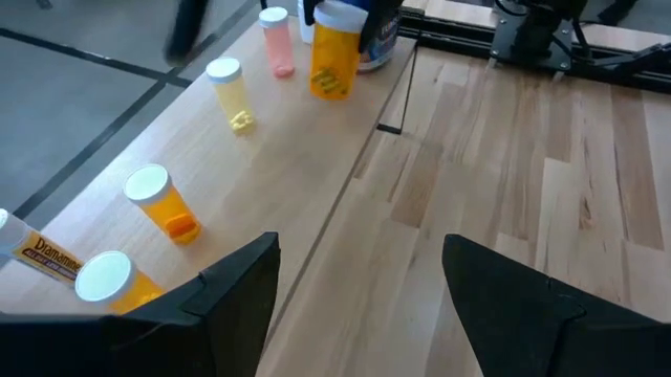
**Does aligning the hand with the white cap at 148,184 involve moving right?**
nope

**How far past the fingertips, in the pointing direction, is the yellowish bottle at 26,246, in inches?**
2.8 inches

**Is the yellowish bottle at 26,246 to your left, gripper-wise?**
yep

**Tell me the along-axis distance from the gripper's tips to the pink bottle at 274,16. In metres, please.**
0.250 metres

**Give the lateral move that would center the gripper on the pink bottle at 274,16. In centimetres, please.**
6.9 centimetres to the left

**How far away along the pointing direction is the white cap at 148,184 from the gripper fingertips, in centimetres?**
9.5 centimetres

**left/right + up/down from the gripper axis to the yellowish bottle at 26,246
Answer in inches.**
7.3 inches to the left and 1.5 inches down

